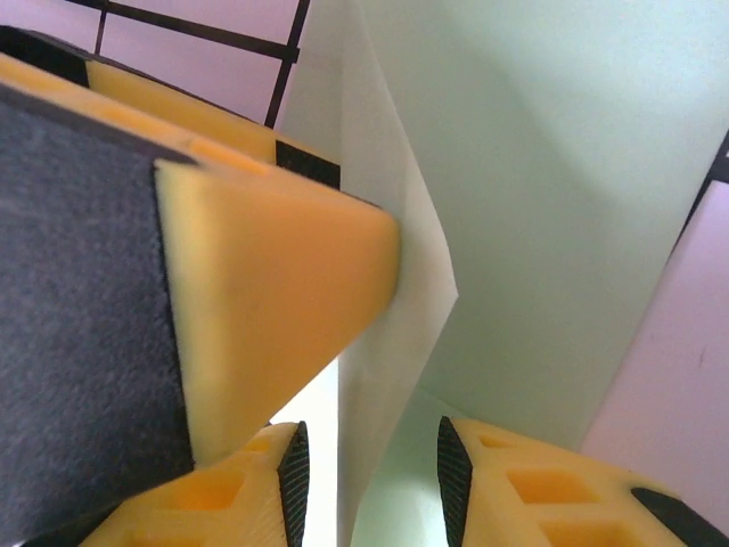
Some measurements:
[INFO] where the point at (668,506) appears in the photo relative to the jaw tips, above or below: below
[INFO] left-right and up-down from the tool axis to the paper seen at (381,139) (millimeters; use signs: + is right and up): (2, 55)
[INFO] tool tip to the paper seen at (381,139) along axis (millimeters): 38
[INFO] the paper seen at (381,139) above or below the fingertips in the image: above
